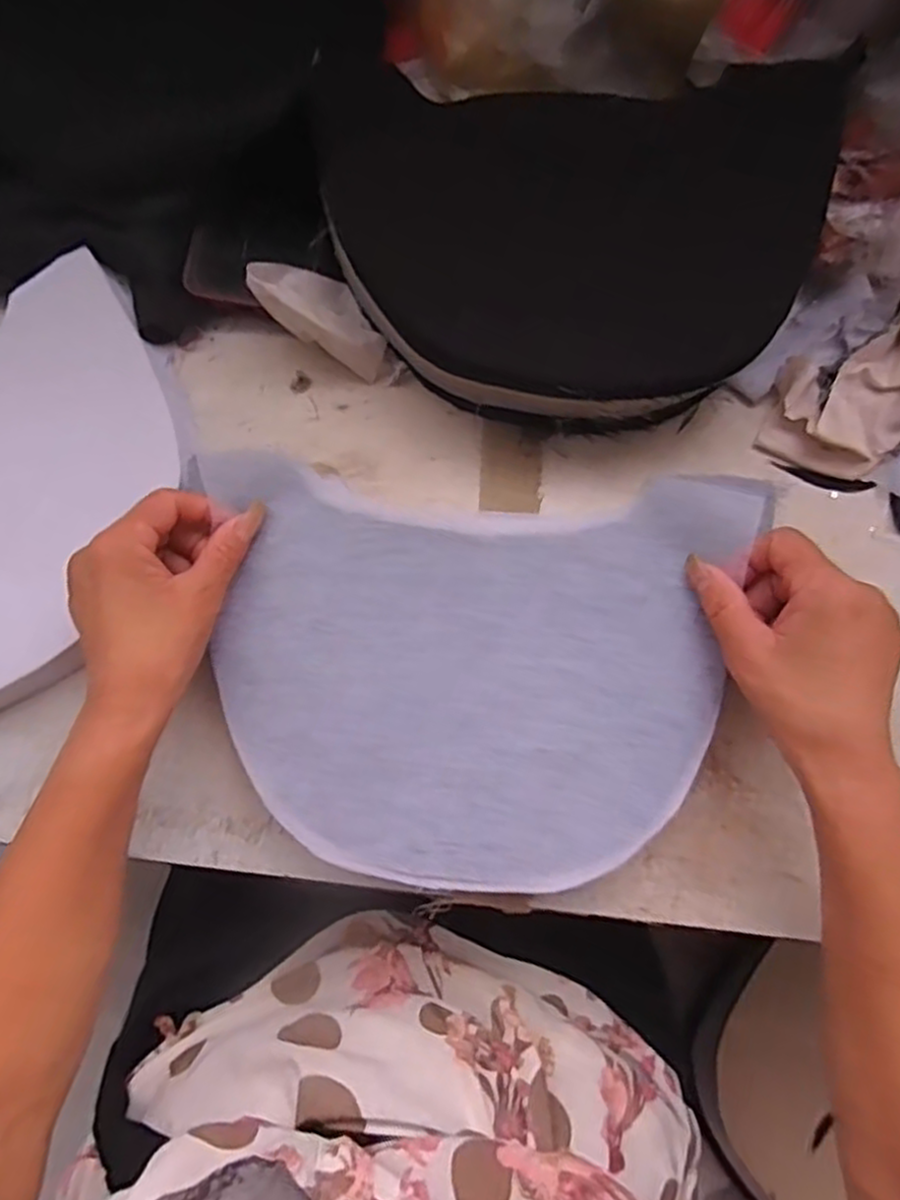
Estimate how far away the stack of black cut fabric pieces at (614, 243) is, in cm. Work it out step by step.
Endpoints: (319, 194), (830, 194)
True size ≈ 29.4 cm
Size in pixels = 830 − 319 = 511 px
Focal length ≈ 730 px
Depth = focal length × true size ÷ size in pixels = 730 × 29.4 ÷ 511 = 42.0 cm
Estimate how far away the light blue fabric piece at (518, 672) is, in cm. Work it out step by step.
Endpoints: (189, 483), (771, 486)
True size ≈ 28.5 cm
Size in pixels = √((771 − 189)² + (486 − 483)²) = 582 px
Depth = focal length × true size ÷ size in pixels = 730 × 28.5 ÷ 582 = 35.7 cm
